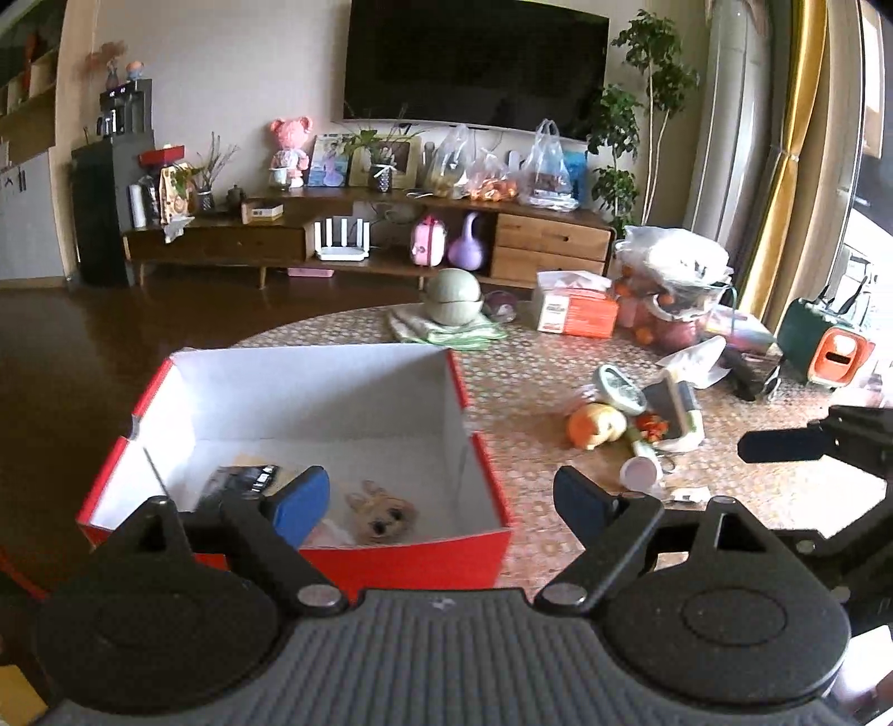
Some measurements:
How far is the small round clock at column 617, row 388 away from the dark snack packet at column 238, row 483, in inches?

Around 15.6 inches, point to point.

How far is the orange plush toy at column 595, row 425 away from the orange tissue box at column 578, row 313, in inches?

Around 11.3 inches, point to point.

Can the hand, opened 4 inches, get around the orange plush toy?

Yes.

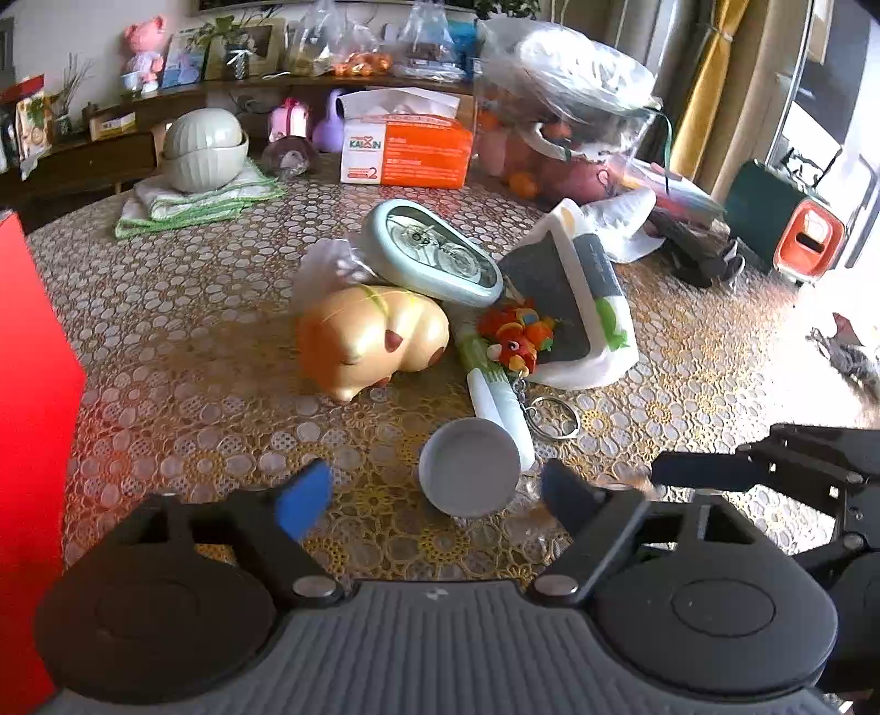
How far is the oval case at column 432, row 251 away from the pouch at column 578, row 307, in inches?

Around 3.2 inches, point to point.

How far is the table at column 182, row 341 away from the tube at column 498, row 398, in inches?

Around 7.0 inches, point to point.

